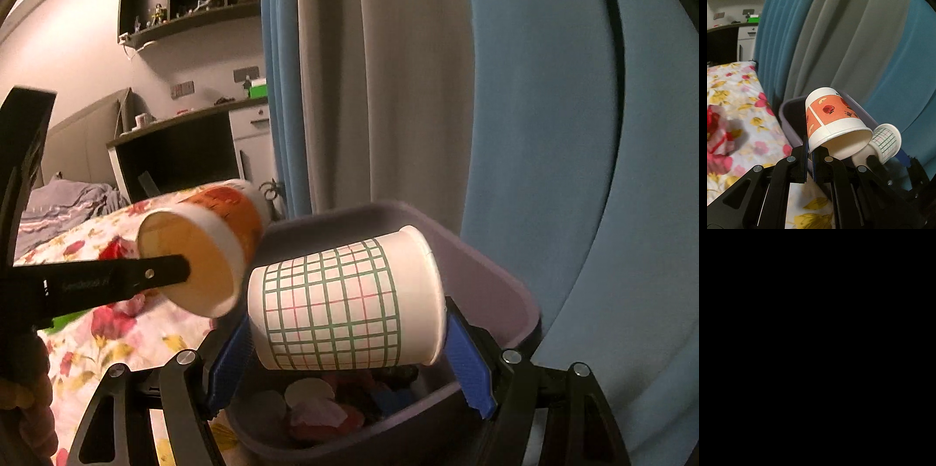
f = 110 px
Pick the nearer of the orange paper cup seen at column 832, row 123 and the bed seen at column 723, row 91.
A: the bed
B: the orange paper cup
B: the orange paper cup
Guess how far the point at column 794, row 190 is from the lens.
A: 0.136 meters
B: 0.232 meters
A: 0.136 meters
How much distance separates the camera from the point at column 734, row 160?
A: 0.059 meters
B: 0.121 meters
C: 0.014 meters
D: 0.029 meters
B: 0.121 meters
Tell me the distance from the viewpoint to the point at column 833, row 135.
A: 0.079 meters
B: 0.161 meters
A: 0.079 meters
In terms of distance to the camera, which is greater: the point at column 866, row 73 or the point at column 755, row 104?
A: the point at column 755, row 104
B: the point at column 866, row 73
B: the point at column 866, row 73
